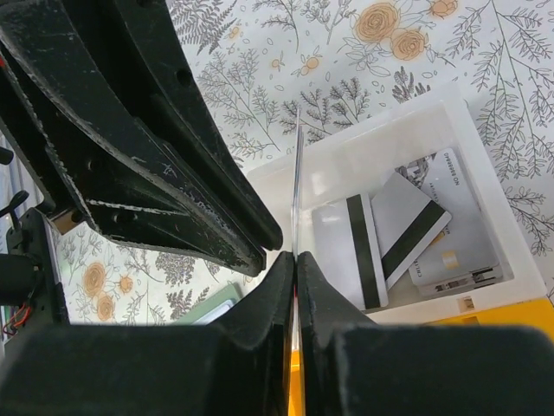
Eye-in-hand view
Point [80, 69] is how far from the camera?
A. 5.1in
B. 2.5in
A. 5.1in

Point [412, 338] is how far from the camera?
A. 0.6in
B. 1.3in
B. 1.3in

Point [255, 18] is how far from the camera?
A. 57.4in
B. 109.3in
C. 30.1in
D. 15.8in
D. 15.8in

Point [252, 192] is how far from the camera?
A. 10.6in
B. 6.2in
B. 6.2in

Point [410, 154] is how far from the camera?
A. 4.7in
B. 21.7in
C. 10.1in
C. 10.1in

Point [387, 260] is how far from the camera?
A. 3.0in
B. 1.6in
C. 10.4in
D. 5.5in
C. 10.4in

